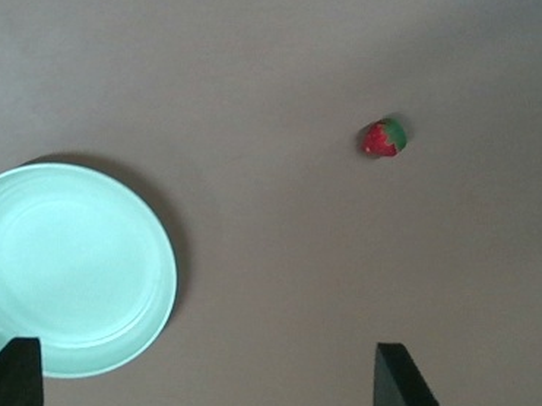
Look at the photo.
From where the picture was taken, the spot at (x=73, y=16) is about 0.434 metres away.
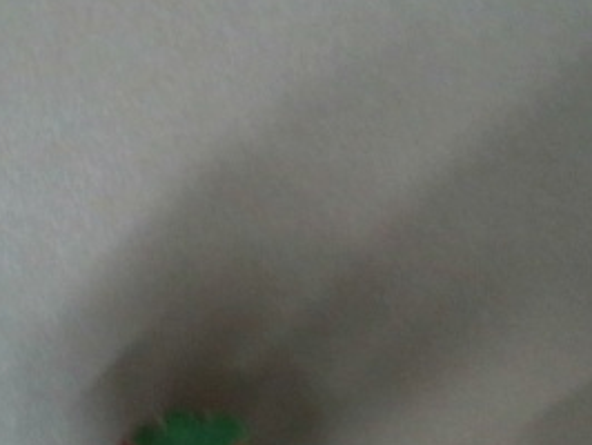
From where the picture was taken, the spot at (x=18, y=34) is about 0.156 metres away.
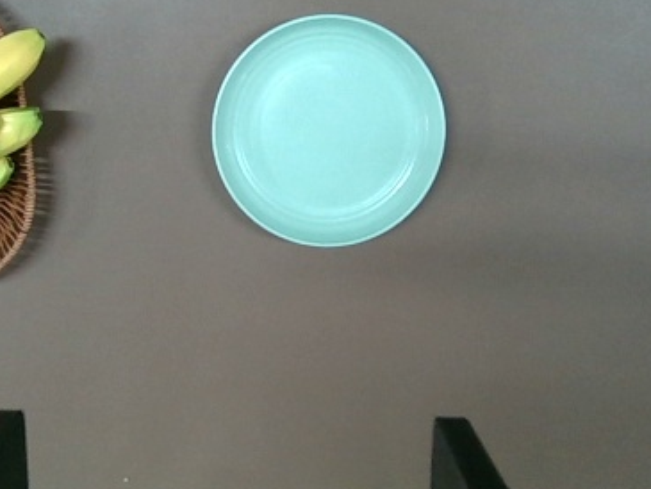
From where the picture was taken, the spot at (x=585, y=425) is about 0.698 metres away.
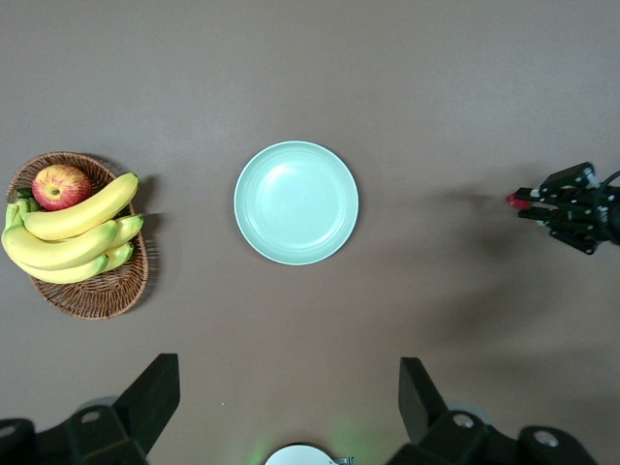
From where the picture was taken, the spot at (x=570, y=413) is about 0.700 metres away.
